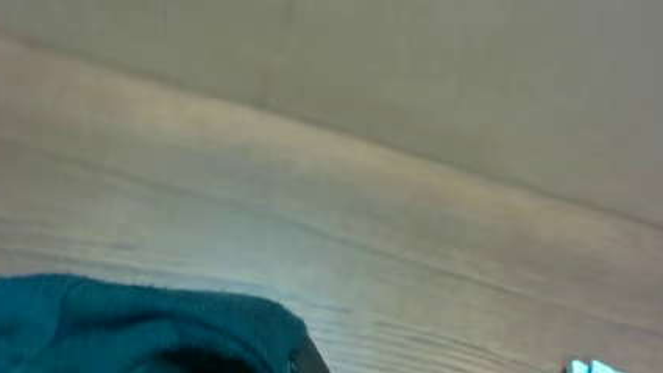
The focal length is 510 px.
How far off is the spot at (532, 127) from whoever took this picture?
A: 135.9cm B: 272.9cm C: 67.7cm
C
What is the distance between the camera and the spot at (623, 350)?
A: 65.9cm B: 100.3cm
A
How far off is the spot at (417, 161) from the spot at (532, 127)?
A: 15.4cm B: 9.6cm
A
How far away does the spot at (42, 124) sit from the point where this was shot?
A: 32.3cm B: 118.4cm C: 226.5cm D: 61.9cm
D
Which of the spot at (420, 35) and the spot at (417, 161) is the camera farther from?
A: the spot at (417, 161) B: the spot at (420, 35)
A
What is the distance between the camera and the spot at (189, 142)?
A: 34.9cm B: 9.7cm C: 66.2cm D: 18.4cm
C
